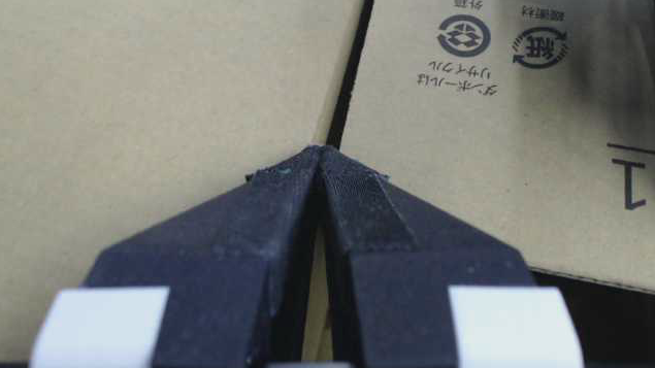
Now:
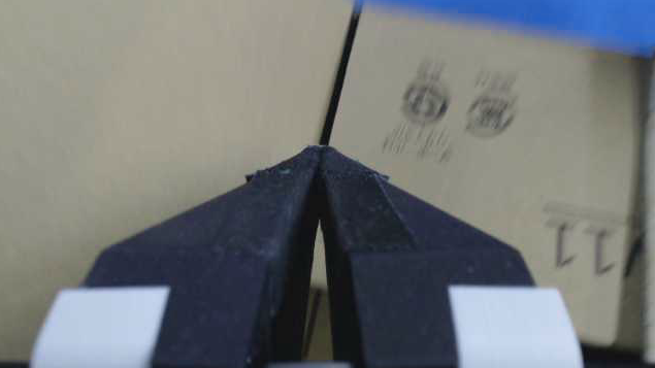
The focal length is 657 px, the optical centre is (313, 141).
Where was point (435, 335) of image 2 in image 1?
on the gripper
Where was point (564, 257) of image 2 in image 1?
[634, 199]
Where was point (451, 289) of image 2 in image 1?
on the gripper
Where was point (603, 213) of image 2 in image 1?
out of view
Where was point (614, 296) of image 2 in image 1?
out of view
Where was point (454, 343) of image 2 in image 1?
on the gripper
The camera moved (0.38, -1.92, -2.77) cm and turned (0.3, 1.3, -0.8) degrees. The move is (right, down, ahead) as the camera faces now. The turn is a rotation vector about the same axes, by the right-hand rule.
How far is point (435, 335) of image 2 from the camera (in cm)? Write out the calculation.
Match in image 1: it moves with the camera, so can't triangulate
Depth by eye ≈ 6.6 cm
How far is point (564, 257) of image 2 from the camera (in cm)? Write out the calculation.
Match in image 1: (634, 199)
Lens distortion: small
Corrected for the turn = (634, 199) rotated by (-0.3, -1.3, 0.8) degrees = (615, 206)
Shift in x = 615 − 564 = 51 px
Pixels from centre = 615 − 313 = 302 px
Depth = (focal length × move right − pixels from centre × move ahead) / shift = (657 × 0.38 − 302 × (-2.77)) / 51 = (249.66 − (-836.54)) / 51 = 1086.2 / 51 = 21.3 cm
